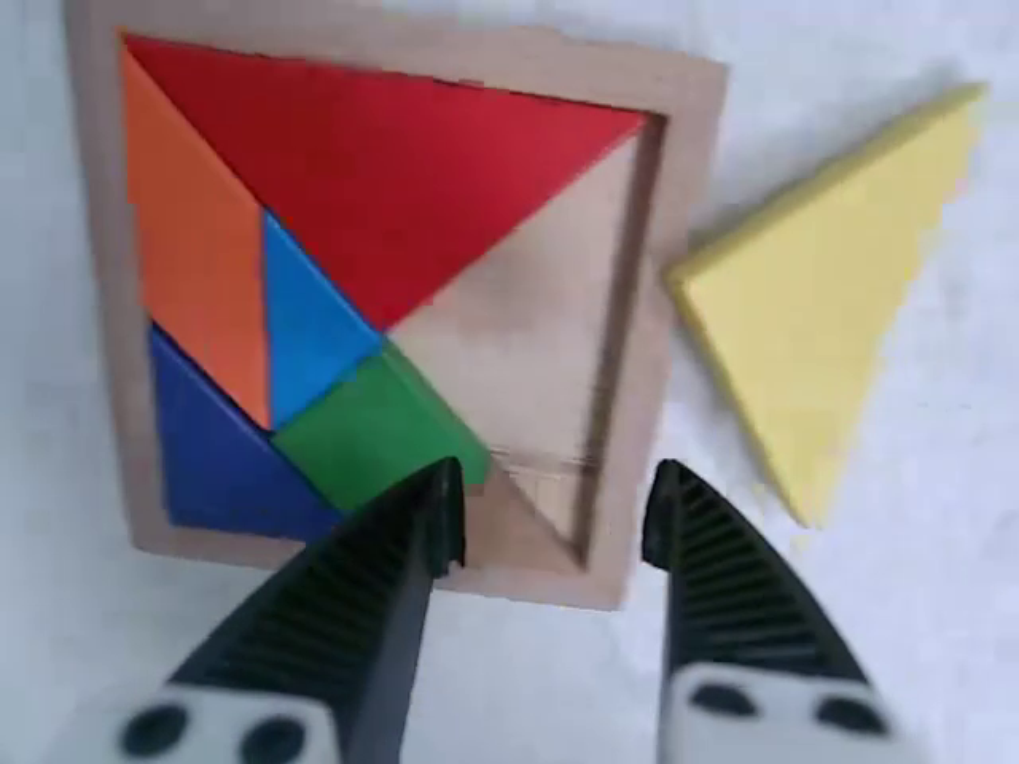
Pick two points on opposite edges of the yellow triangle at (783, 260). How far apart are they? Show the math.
Real span: about 4.2 cm
Opposite edges: (711, 230), (899, 308)
Apparent span = sqrt((899 - 711)^2 + (308 - 230)^2) = 204 px
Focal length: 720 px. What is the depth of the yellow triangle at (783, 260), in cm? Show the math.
Distance = focal length * real span / apparent span = 720 * 4.2 / 204 = 14.8 cm
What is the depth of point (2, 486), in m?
0.192
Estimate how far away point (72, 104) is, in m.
0.150
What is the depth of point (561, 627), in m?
0.193
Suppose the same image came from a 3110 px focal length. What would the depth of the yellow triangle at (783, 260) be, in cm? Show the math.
Distance = focal length * real span / apparent span = 3110 * 4.2 / 204 = 64.0 cm
